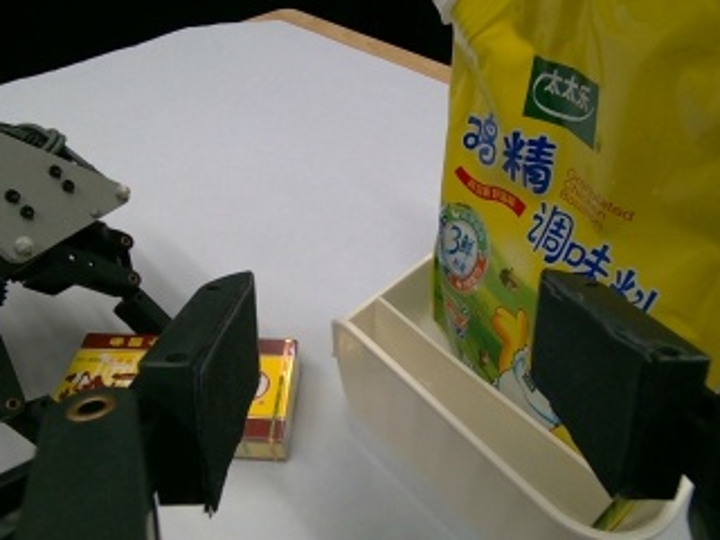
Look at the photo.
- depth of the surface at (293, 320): 30.8 centimetres
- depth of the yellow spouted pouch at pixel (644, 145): 12.2 centimetres
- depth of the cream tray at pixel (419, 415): 18.2 centimetres
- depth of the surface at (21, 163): 18.5 centimetres
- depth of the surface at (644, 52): 11.2 centimetres
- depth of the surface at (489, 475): 16.2 centimetres
